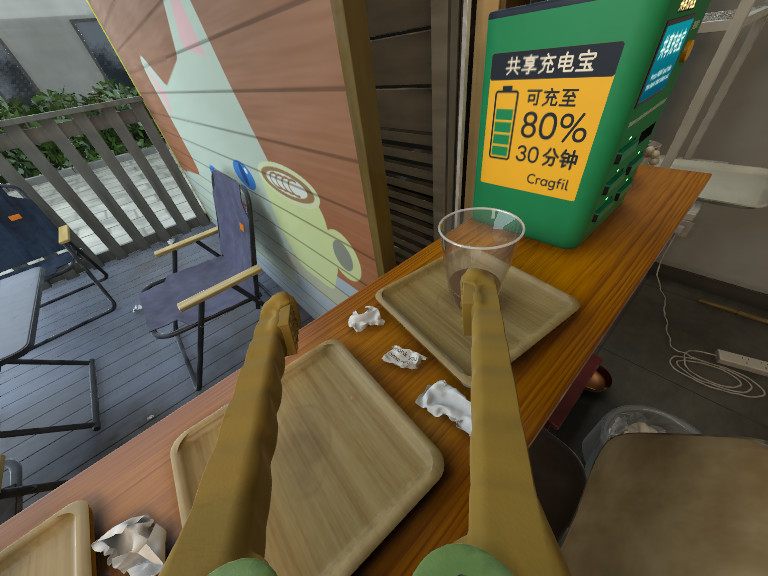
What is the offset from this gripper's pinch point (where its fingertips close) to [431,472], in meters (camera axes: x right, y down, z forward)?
(0.043, 0.148, 0.066)

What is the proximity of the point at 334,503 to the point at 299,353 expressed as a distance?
0.587 feet

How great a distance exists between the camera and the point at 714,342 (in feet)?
4.203

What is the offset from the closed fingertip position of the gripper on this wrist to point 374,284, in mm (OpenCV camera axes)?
(-12, -12, 290)

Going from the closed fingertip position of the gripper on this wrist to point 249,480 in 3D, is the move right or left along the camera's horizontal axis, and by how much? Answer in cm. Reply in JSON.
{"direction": "left", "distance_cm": 2.7}

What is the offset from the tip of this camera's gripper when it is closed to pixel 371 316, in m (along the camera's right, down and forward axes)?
(-0.014, 0.034, 0.229)

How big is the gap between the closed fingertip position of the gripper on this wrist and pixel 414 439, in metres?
0.165

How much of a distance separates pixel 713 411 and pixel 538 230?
1.271 metres

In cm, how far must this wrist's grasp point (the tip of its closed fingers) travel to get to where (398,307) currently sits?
23.5

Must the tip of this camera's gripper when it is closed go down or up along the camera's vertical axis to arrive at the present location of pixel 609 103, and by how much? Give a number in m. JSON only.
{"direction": "up", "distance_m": 0.225}

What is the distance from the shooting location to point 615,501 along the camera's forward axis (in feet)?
1.192

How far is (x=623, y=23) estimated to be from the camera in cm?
29.8

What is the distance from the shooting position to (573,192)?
1.354 ft

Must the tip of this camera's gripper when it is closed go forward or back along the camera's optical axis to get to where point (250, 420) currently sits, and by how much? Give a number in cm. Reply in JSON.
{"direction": "back", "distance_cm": 9.2}

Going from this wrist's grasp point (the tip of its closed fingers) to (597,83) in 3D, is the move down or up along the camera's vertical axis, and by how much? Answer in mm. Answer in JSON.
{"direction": "up", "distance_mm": 247}

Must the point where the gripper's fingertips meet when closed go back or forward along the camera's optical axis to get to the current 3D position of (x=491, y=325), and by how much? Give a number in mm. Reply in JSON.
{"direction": "back", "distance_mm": 62}

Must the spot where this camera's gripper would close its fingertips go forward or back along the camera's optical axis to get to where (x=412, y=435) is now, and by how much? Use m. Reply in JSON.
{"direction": "forward", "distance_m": 0.093}

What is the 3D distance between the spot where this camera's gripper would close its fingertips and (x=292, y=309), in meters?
0.050

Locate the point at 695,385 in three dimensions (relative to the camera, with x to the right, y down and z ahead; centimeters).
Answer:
(125.7, 39.3, 115.0)

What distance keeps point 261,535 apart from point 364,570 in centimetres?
21.6
